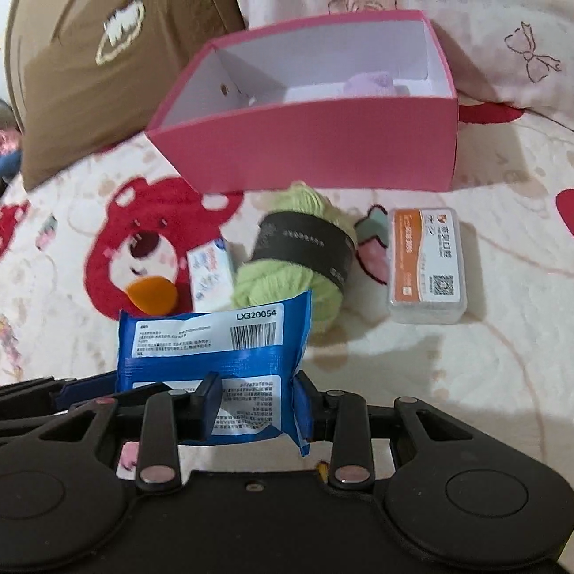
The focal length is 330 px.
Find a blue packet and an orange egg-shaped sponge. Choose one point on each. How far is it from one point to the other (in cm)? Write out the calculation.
Blue packet: pixel (254, 347), depth ≈ 14.2 cm
Orange egg-shaped sponge: pixel (153, 296), depth ≈ 30.4 cm
Difference across the image ≈ 9.9 cm
Depth difference = 30.4 - 14.2 = 16.2 cm
Distance = √(difference across the image² + depth difference²) = √(9.9² + 16.2²) = 19.0 cm
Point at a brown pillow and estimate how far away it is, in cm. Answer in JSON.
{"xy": [95, 88], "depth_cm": 45.6}
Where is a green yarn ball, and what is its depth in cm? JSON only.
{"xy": [264, 281], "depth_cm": 21.7}
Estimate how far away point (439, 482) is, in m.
0.048
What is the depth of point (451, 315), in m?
0.202
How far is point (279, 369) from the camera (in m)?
0.136
